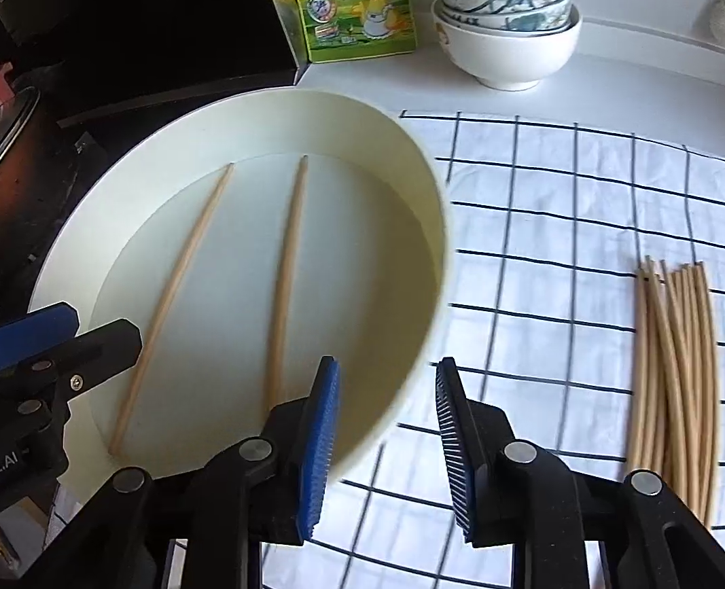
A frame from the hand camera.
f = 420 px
[request] depth check: pixel x=166, y=246 beyond pixel x=724, y=347?
[reply] yes
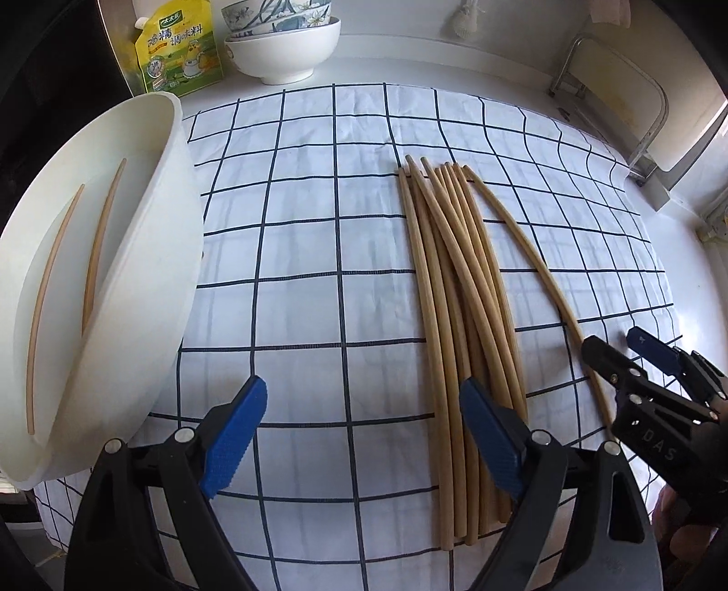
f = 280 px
[request] depth check: pixel x=506, y=232 beyond pixel x=383, y=522?
[reply] yes
